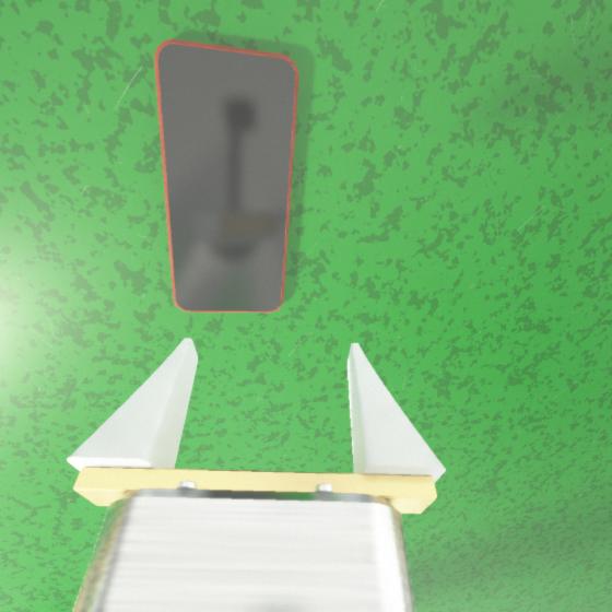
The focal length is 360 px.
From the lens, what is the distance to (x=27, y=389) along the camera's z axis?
246 mm

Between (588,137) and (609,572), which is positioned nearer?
(588,137)

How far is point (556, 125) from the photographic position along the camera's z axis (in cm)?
22.1

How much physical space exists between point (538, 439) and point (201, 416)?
1.061ft

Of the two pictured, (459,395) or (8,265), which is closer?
(8,265)

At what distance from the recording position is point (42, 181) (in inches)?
7.57

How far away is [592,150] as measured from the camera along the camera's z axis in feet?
0.761

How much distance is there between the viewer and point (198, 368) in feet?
0.852

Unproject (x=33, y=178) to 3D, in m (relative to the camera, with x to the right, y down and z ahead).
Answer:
(-0.144, -0.067, 0.191)

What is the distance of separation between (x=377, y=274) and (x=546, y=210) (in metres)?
0.123

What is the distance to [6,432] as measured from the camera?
10.18 inches

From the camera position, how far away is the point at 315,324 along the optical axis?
0.846 feet

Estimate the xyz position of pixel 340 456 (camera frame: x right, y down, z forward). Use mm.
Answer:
(31, 135, 324)

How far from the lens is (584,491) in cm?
41.4

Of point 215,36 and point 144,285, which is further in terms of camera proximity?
point 144,285

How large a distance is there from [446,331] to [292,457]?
0.552 feet

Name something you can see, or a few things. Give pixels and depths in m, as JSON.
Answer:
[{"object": "phone", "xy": [226, 173], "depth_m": 0.197}]

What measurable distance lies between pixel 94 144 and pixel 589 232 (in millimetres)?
322
